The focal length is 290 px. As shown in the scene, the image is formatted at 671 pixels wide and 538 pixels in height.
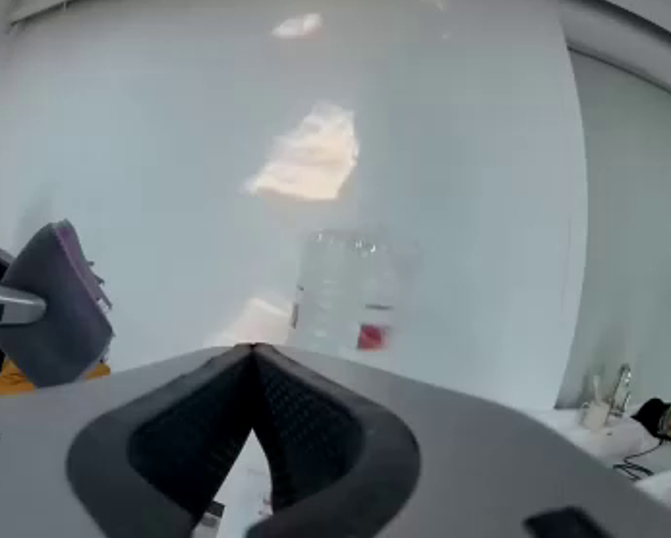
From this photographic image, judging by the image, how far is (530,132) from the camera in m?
1.03

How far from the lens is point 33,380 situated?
0.604ft

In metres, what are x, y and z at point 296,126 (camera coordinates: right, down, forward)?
(-0.136, -0.550, 1.043)

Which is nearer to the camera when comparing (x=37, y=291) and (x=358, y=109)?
(x=37, y=291)

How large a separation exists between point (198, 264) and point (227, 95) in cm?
74.0

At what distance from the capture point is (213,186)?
3.466ft

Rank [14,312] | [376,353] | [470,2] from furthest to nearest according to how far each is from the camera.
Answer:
[470,2] > [376,353] > [14,312]

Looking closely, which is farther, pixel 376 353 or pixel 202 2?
pixel 202 2

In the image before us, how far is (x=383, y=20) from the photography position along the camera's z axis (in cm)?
102.1

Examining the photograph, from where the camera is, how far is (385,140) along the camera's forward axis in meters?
1.04

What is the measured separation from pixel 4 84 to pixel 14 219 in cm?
135.1

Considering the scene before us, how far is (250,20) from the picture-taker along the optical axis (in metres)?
1.03

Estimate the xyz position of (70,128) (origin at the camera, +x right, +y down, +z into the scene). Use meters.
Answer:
(-1.449, -0.716, 1.060)

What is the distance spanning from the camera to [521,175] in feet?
3.40

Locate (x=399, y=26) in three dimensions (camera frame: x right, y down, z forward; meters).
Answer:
(0.340, -1.026, 1.021)

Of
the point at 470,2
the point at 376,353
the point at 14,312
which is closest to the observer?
the point at 14,312

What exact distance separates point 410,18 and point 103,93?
1638 mm

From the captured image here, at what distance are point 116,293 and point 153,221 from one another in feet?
1.23

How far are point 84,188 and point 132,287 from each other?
1.966ft

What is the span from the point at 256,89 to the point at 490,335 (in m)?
1.32

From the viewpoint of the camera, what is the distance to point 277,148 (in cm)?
104.6

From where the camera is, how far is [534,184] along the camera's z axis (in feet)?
3.40
